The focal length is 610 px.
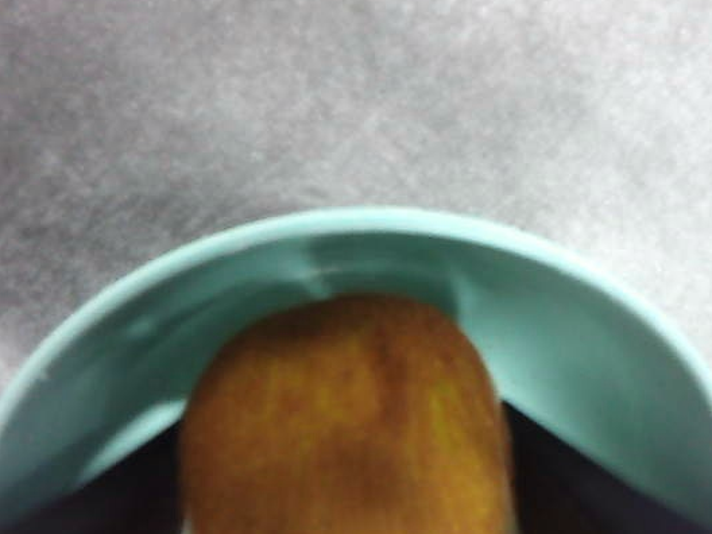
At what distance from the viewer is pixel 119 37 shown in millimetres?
124

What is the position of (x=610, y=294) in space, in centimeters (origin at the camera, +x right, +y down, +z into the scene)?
(5.9, 0.6, 14.2)

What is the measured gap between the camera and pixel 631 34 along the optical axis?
130 millimetres

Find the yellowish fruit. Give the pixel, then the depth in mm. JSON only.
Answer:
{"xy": [347, 447], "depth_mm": 79}

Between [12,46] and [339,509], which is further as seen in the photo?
[12,46]

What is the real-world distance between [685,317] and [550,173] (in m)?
0.050

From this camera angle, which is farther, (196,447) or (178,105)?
(178,105)

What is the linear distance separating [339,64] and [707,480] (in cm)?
13.2

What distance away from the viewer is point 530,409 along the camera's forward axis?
144 mm

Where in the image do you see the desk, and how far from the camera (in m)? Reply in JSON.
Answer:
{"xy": [316, 81], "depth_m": 0.128}

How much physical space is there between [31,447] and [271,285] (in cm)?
4.6

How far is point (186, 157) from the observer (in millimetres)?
131

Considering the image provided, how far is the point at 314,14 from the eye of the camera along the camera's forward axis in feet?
0.409

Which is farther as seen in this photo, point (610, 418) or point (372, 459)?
point (610, 418)

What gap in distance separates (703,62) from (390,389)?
10.4cm

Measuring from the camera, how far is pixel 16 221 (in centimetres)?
13.2

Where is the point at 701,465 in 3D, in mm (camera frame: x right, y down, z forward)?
(84, 48, 150)

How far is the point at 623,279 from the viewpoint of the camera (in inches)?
5.69

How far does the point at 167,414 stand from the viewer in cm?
12.6
